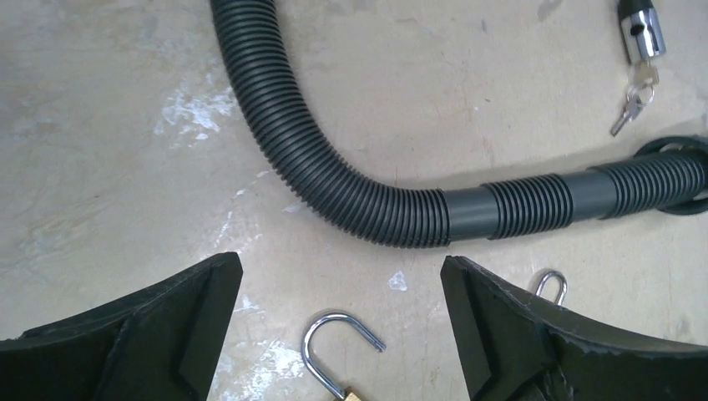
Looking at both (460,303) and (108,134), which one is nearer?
(460,303)

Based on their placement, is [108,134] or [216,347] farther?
[108,134]

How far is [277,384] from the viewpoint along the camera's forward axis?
0.290 m

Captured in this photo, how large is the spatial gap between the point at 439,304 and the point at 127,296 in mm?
258

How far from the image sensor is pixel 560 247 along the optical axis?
12.72 inches

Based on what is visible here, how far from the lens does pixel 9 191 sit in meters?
0.265

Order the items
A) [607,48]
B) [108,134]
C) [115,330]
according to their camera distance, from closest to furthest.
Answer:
1. [115,330]
2. [108,134]
3. [607,48]

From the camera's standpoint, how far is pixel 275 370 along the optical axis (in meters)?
0.290

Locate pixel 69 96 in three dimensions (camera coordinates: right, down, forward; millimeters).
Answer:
(-220, -80, 271)

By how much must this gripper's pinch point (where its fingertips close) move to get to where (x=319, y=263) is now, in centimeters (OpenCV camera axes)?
(-2.5, 2.6, 14.6)

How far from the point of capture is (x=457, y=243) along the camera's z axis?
0.310 meters

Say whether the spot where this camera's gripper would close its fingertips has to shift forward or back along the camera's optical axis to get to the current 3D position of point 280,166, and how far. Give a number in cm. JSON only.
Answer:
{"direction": "forward", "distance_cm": 11.4}

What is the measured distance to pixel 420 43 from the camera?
0.307m

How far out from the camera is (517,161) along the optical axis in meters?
0.318

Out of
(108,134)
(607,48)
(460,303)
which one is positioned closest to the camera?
(460,303)

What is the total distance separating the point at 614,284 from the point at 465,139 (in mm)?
196

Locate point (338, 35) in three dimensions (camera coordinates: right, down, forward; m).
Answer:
(-0.017, -0.138, 0.298)

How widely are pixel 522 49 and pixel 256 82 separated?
234 mm

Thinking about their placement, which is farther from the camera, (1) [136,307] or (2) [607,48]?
(2) [607,48]

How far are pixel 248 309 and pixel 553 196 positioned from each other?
254mm

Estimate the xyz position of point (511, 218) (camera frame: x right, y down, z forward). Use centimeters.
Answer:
(11.5, 1.2, 27.0)

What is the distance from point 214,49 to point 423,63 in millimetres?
172

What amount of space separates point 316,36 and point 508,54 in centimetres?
17.0

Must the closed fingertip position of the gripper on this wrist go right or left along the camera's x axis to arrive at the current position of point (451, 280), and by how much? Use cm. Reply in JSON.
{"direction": "right", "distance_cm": 4.3}

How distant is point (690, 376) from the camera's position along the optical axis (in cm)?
4.4

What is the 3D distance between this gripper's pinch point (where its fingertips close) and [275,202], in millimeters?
156

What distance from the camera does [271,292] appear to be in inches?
11.40
